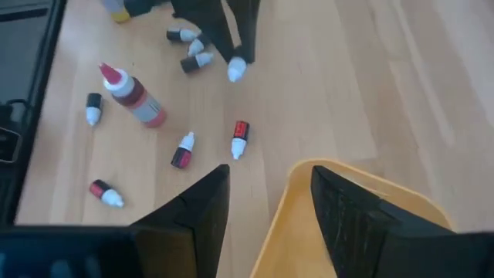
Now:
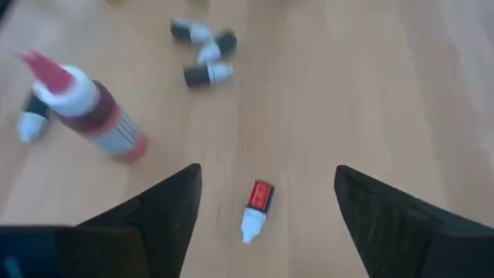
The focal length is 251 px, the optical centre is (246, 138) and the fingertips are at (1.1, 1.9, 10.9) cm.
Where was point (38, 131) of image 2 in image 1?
[97, 118]
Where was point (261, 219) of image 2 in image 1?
[243, 143]
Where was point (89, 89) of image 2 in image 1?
[129, 80]
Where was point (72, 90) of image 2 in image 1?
[121, 81]
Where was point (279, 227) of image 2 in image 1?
[256, 152]
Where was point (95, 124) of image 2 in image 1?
[134, 101]
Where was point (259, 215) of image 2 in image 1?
[241, 141]
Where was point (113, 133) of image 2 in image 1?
[145, 107]
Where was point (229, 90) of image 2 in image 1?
[213, 71]
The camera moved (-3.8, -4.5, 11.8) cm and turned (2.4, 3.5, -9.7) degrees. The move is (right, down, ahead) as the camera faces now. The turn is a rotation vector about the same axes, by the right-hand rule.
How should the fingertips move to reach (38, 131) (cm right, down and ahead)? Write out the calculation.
Same point in image 1: (97, 118)
Lens distortion: small
Without the rotation = (97, 118) rotated by (-2.4, -3.5, 9.7) degrees = (81, 101)
Shift in x = 81 - 38 = 43 px
Pixels from centre = 81 - 246 = -165 px
Depth = (focal length * move right - pixels from centre * move ahead) / shift = (251 * (-3.8) - (-165) * 11.8) / 43 = (-953.8 - (-1947)) / 43 = 993.2 / 43 = 23.1 cm
Right of the camera: about -19.4 cm
Down from the camera: about -0.6 cm
Offset = (right, down, depth) - fingertips = (-19.4, -0.6, 23.1) - (1.1, 1.9, 10.9) = (-20.5, -2.5, 12.2) cm
Between the fingers? no
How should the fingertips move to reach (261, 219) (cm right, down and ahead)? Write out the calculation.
Same point in image 1: (243, 143)
Lens distortion: small
Without the rotation = (243, 143) rotated by (-2.4, -3.5, 9.7) degrees = (226, 152)
Shift in y = 152 - 219 = -67 px
Pixels from centre = 152 - 138 = 14 px
Depth = (focal length * move down - pixels from centre * move ahead) / shift = (251 * (-4.5) - 14 * 11.8) / (-67) = (-1129.5 - 165.2) / (-67) = -1294.7 / (-67) = 19.3 cm
Right of the camera = (x - centre x) * depth / focal length = (261 - 246) * 19.3 / 251 = 1.2 cm
Down from the camera = (y - centre y) * depth / focal length = (219 - 138) * 19.3 / 251 = 6.2 cm
Offset = (right, down, depth) - fingertips = (1.2, 6.2, 19.3) - (1.1, 1.9, 10.9) = (0.1, 4.3, 8.4) cm
Between the fingers? no
